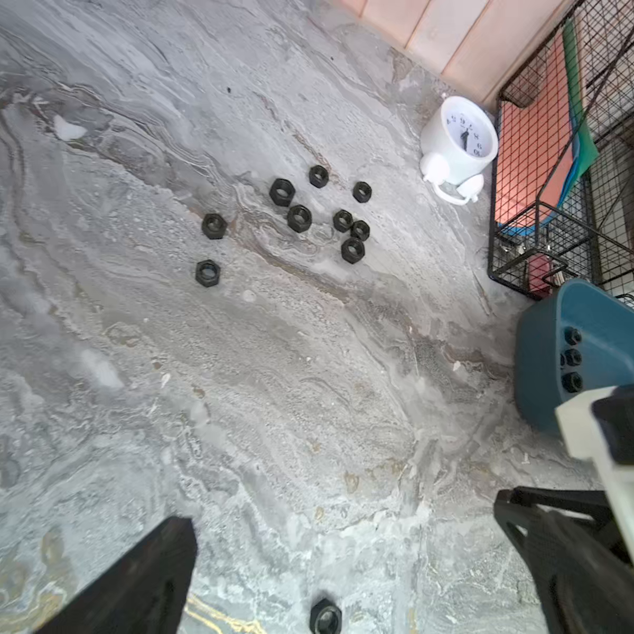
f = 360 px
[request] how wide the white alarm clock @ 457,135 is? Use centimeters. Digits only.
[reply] 8.5
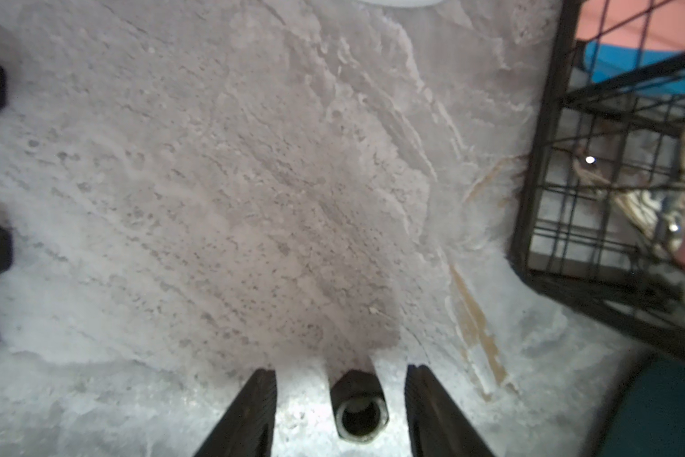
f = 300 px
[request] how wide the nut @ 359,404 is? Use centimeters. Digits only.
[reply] 1.7
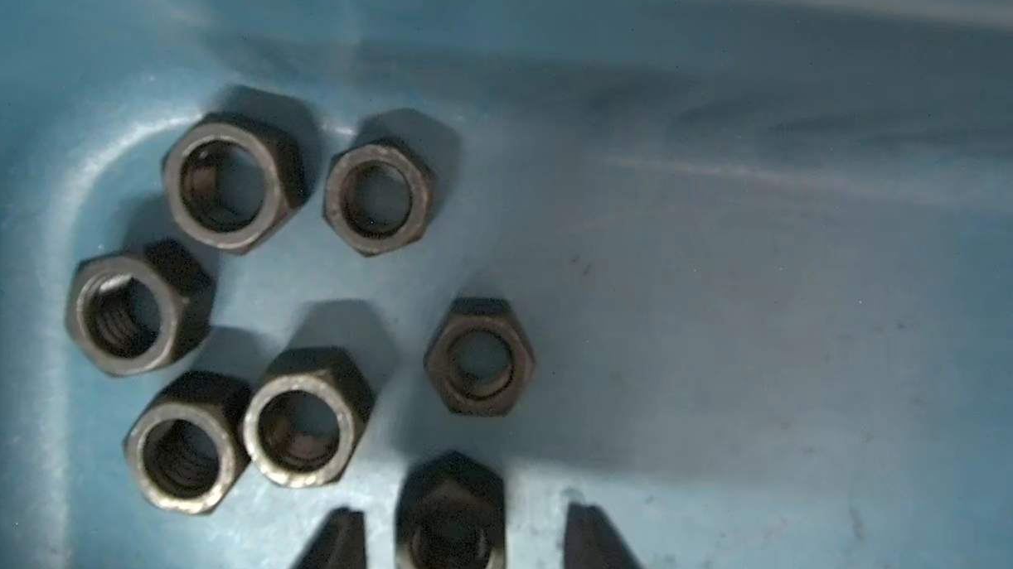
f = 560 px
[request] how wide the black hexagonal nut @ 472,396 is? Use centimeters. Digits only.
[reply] 1.8
